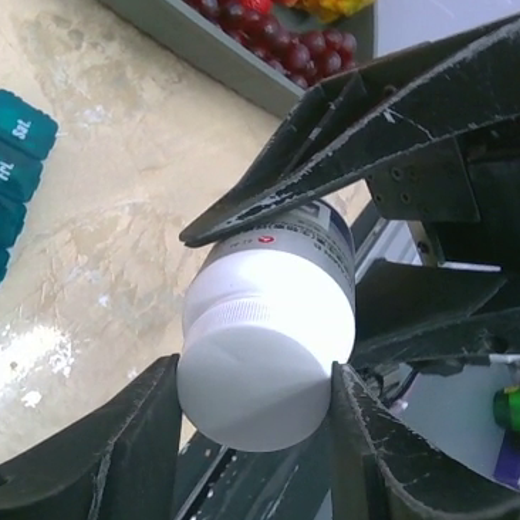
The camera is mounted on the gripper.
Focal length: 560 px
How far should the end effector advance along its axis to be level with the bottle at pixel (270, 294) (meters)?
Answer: 0.008 m ahead.
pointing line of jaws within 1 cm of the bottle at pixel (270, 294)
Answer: No.
